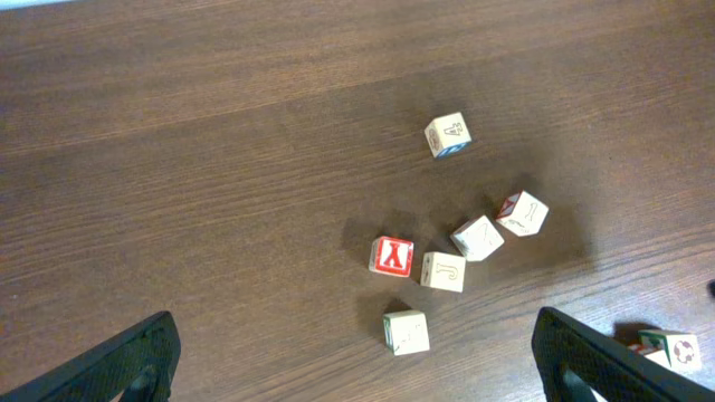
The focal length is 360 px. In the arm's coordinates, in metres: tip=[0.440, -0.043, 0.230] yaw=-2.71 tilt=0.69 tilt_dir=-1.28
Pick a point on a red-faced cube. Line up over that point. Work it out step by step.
Red-faced cube: at (391, 256)
Where the gripper would land: (325, 298)
Offset right in the picture ≈ 0.054 m
Offset up in the picture ≈ 0.037 m
Picture right, in the arm's axes = (cos(yaw), sin(yaw)) = (cos(-2.71), sin(-2.71)) = (-0.908, -0.418)
Picture up, in the arm's axes = (-sin(yaw), cos(yaw)) = (0.418, -0.908)
Move = offset right * picture right + offset up * picture up = 0.054 * (-0.908, -0.418) + 0.037 * (0.418, -0.908) = (-0.034, -0.056) m
Target = tip + move = (0.440, -0.043) + (-0.034, -0.056) = (0.406, -0.099) m
Distance to move = sqrt((-0.034)^2 + (-0.056)^2) = 0.066 m
Lined up to begin with (within 0.02 m)? 0.066 >= 0.02, so no
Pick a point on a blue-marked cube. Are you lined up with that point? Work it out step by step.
Blue-marked cube: at (445, 132)
Where the gripper would land: (325, 298)
Offset right in the picture ≈ 0.107 m
Offset up in the picture ≈ 0.154 m
Picture right, in the arm's axes = (cos(yaw), sin(yaw)) = (cos(-2.71), sin(-2.71)) = (-0.908, -0.418)
Picture up, in the arm's axes = (-sin(yaw), cos(yaw)) = (0.418, -0.908)
Move = offset right * picture right + offset up * picture up = 0.107 * (-0.908, -0.418) + 0.154 * (0.418, -0.908) = (-0.033, -0.185) m
Target = tip + move = (0.440, -0.043) + (-0.033, -0.185) = (0.407, -0.228) m
Distance to move = sqrt((-0.033)^2 + (-0.185)^2) = 0.188 m
Lined up (within 0.02 m)? 0.188 >= 0.02, so no
